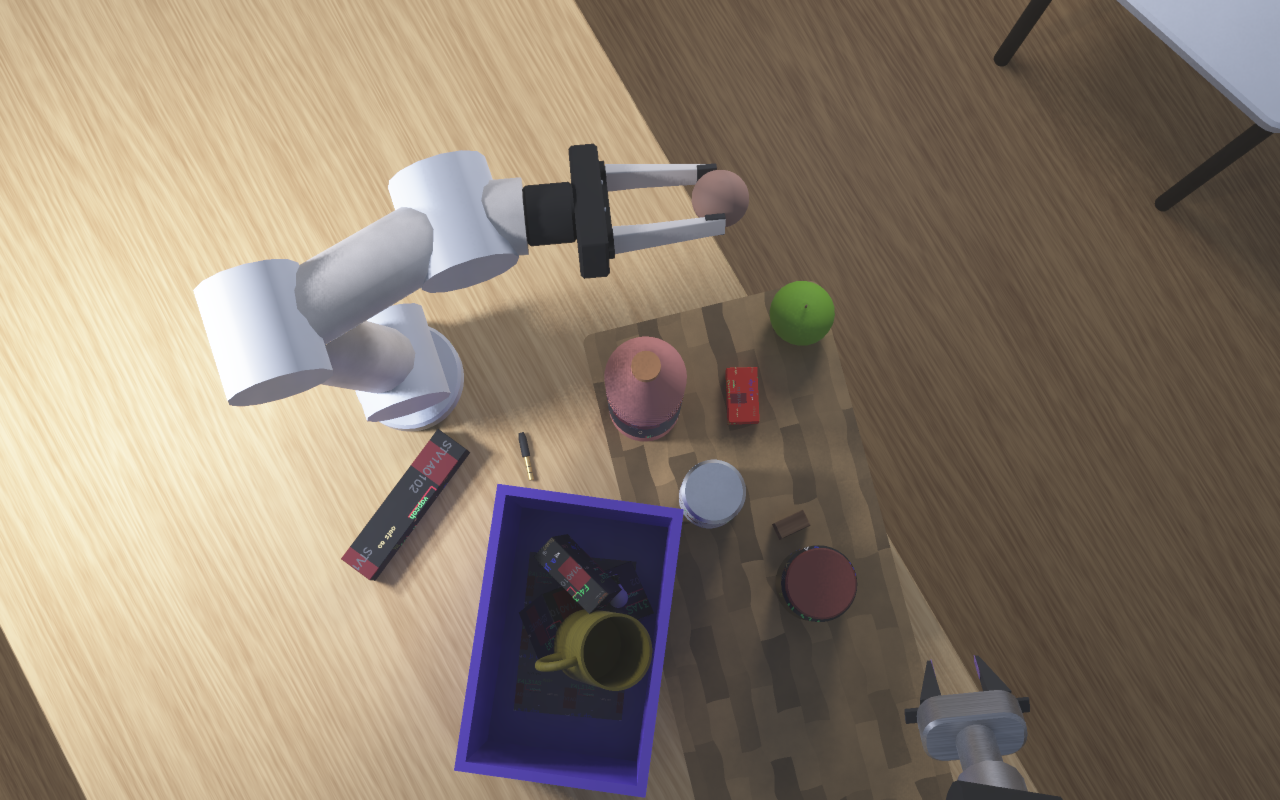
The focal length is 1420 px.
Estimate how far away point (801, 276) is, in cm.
246.1
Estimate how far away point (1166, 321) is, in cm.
245.1
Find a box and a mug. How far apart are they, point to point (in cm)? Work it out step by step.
Box: at (405, 505), depth: about 168.4 cm
Mug: at (604, 650), depth: about 156.9 cm
Offset in the image plane: about 28.4 cm
Depth offset = 168.4 - 156.9 = 11.5 cm
Total distance = sqrt(offset in the image plane^2 + depth offset^2) = sqrt(28.4^2 + 11.5^2) = 30.6 cm
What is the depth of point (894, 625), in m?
1.70
